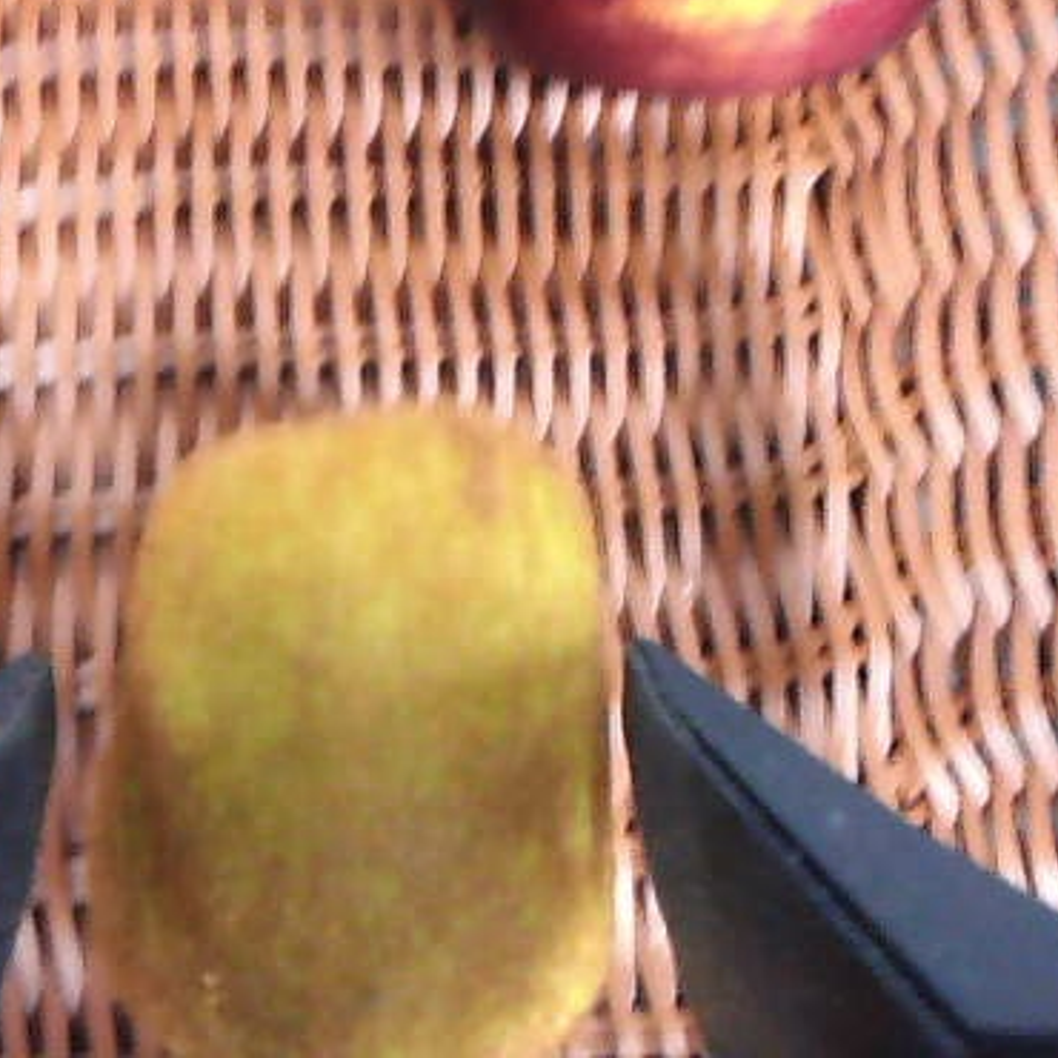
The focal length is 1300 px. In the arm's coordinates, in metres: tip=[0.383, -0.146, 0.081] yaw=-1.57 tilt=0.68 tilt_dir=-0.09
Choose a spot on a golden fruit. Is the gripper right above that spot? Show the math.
Golden fruit: at (367, 742)
Spot straight below the gripper: (355, 685)
Gap right in the picture ≈ 0.000 m
Gap up in the picture ≈ -0.006 m
Picture right, in the arm's axes = (cos(yaw), sin(yaw)) = (cos(-1.57), sin(-1.57)) = (0.001, -1.000)
Picture up, in the arm's axes = (-sin(yaw), cos(yaw)) = (1.000, 0.001)
Move = gap right × picture right + gap up × picture up = 0.000 × (0.001, -1.000) + (-0.006) × (1.000, 0.001) = (-0.006, 0.000) m
Target = tip + move = (0.383, -0.146) + (-0.006, 0.000) = (0.377, -0.146) m
Length of the move = √((-0.006)² + 0.000²) = 0.006 m
Lined up (within 0.02 m)? 0.006 < 0.02, so yes
